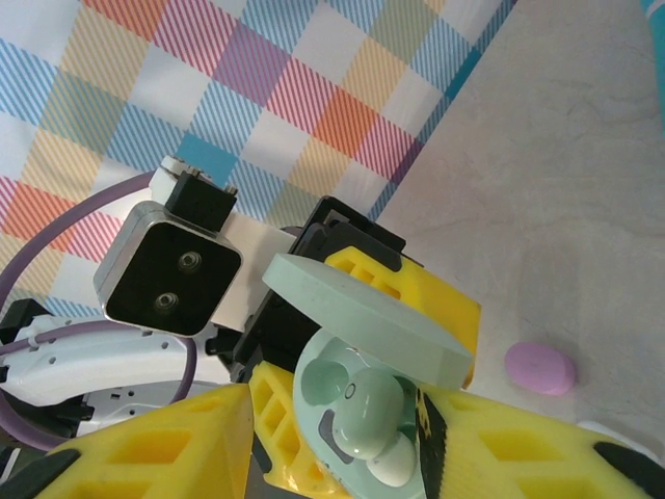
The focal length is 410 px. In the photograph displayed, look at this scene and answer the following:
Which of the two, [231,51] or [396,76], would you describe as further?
[396,76]

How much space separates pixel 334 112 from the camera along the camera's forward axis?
2.189 ft

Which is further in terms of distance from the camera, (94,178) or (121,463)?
(94,178)

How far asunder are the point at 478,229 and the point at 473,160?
0.112m

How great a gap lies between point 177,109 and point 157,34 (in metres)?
0.099

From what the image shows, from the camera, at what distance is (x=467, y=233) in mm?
528

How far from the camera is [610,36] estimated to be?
1.485 feet

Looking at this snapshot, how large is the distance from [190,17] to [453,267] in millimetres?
488

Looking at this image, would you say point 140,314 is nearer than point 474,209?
Yes

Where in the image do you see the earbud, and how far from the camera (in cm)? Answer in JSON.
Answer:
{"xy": [376, 414], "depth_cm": 9.6}

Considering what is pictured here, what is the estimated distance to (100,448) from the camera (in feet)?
0.207

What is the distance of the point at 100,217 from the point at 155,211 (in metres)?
0.570

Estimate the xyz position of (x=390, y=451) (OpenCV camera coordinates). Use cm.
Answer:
(1.5, 4.8, 9.6)

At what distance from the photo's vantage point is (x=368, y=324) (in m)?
0.082

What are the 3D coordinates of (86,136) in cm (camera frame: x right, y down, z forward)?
(-34.6, -16.4, 58.1)

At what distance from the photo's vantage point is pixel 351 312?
8.4 cm

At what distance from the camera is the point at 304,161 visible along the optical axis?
2.263ft

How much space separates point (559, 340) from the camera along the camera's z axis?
0.380 m
